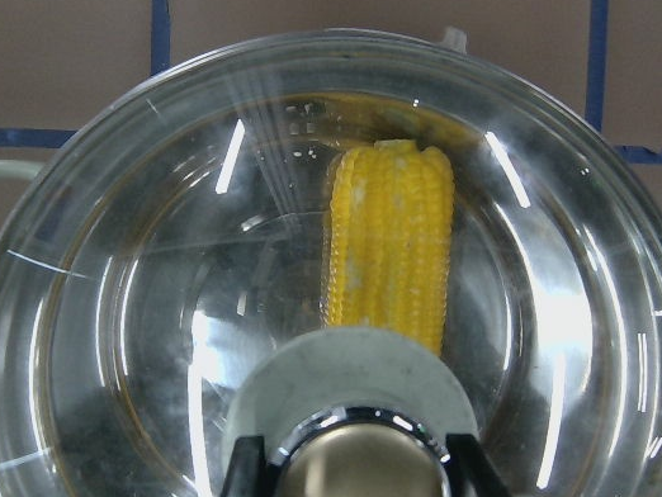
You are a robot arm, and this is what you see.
Of point x=425, y=154 and point x=596, y=150, which is a longer way from the camera? -> point x=425, y=154
Where along the depth axis is the corn cob at x=392, y=247, counting from the camera, in metres? -> about 0.232m
How far is point x=439, y=296 from where the picture was taken, in metres? -> about 0.240m
